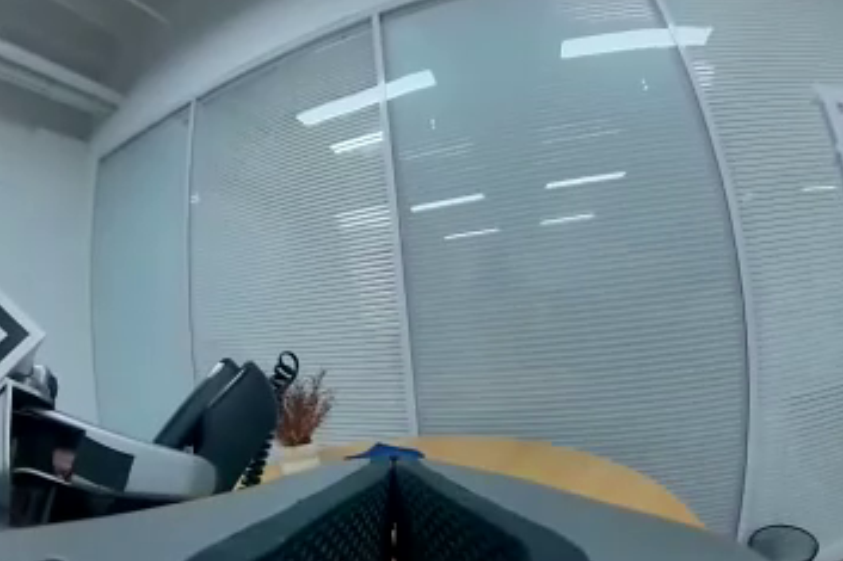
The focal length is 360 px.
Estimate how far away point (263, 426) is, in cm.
23.0
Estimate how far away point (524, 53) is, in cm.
107.9
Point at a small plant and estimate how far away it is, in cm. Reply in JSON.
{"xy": [306, 402], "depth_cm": 77.5}
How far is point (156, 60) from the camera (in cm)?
179.8
